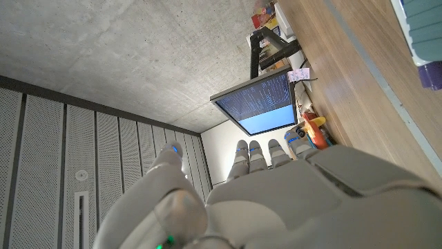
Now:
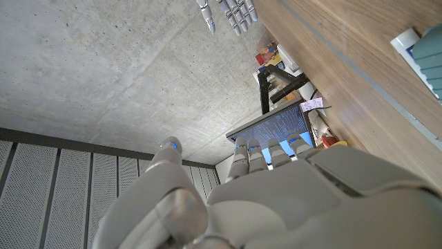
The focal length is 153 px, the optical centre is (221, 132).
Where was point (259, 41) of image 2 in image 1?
[257, 0]
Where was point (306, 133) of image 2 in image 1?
[290, 106]
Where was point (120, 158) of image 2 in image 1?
[98, 113]
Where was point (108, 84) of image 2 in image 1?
[79, 23]
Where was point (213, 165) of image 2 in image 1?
[198, 133]
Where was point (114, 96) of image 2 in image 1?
[87, 40]
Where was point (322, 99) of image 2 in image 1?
[310, 69]
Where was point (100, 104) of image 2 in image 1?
[71, 48]
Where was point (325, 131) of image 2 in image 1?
[308, 107]
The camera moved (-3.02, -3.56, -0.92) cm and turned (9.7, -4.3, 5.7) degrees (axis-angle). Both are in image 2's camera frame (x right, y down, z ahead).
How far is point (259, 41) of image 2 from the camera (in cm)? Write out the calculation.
Match in image 1: (257, 0)
Lens distortion: small, but non-square pixels can throw off triangulation
Depth by eye ~ 106.6 cm
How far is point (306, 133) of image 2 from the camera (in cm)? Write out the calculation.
Match in image 1: (290, 106)
Lens distortion: small
With the camera's turn undone = (290, 106) rotated by (-9.7, 4.3, -5.7) degrees = (301, 124)
Disparity in y = 124 - 133 = -9 px, too small to triangulate
Depth by eye ~ 84.4 cm
